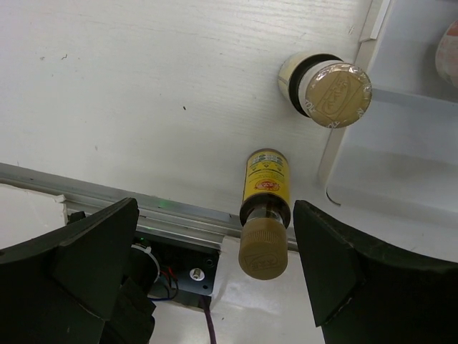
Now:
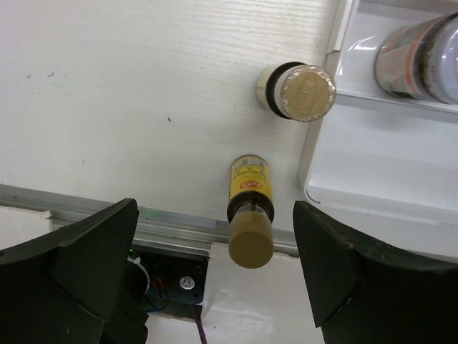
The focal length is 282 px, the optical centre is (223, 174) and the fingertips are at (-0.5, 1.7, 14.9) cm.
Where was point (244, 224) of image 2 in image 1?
[256, 232]
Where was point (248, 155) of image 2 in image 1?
[266, 149]
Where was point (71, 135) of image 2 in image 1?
[85, 120]
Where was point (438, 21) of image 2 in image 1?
out of view
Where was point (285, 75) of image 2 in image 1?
[313, 73]
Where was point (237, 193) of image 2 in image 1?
[252, 194]
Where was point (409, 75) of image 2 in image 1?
out of view
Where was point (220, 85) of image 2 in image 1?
[239, 73]
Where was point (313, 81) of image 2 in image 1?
[345, 81]
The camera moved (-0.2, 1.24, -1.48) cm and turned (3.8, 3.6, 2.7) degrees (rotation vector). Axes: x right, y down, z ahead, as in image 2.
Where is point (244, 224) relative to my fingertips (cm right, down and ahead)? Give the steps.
Match in image 1: (256, 232)
Lens distortion: small
With the camera's turn undone = (256, 232) rotated by (-3.8, -3.6, -2.7) degrees = (242, 250)
Disparity in y = 250 - 224 = 26 px
Pixels from centre = 250 - 174 = 76 px
Depth = (focal length * move down - pixels from centre * move ahead) / disparity = (282 * 1.24 - 76 * (-1.48)) / 26 = (349.68 - (-112.48)) / 26 = 462.16 / 26 = 17.8 cm
Right of the camera = (x - centre x) * depth / focal length = (244 - 223) * 17.8 / 282 = 1.3 cm
Down from the camera = (y - centre y) * depth / focal length = (224 - 174) * 17.8 / 282 = 3.2 cm
From the fingertips = (right, down, depth) - fingertips = (1.3, 3.2, 17.8) - (-0.5, 1.7, 14.9) = (1.8, 1.5, 2.9) cm
Would closing now pinch that exact spot? no
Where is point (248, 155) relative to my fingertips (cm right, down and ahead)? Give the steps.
Match in image 1: (266, 149)
Lens distortion: small
With the camera's turn undone = (266, 149) rotated by (-3.8, -3.6, -2.7) degrees = (247, 166)
Disparity in y = 166 - 155 = 11 px
Pixels from centre = 166 - 174 = -8 px
Depth = (focal length * move down - pixels from centre * move ahead) / disparity = (282 * 1.24 - (-8) * (-1.48)) / 11 = (349.68 - 11.84) / 11 = 337.84 / 11 = 30.7 cm
Right of the camera = (x - centre x) * depth / focal length = (248 - 223) * 30.7 / 282 = 2.7 cm
Down from the camera = (y - centre y) * depth / focal length = (155 - 174) * 30.7 / 282 = -2.1 cm
From the fingertips = (right, down, depth) - fingertips = (2.7, -2.1, 30.7) - (-0.5, 1.7, 14.9) = (3.2, -3.8, 15.8) cm
Would closing now pinch that exact spot? no
